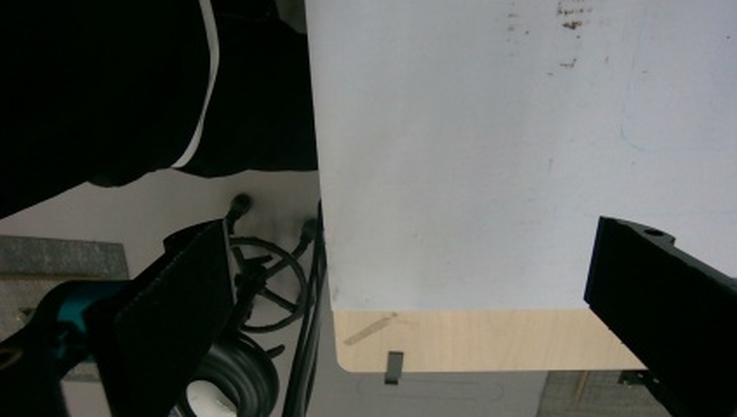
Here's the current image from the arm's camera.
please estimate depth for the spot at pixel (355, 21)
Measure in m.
The spot at pixel (355, 21) sits about 0.338 m away.
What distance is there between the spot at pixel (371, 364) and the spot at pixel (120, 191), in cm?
I'd say 99.6 cm.
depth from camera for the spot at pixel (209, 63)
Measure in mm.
The spot at pixel (209, 63) sits about 411 mm away.
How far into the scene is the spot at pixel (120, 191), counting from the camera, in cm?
Around 112.4 cm.
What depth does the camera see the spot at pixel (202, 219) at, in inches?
I'd estimate 45.1 in.
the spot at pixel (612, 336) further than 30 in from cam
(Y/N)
N
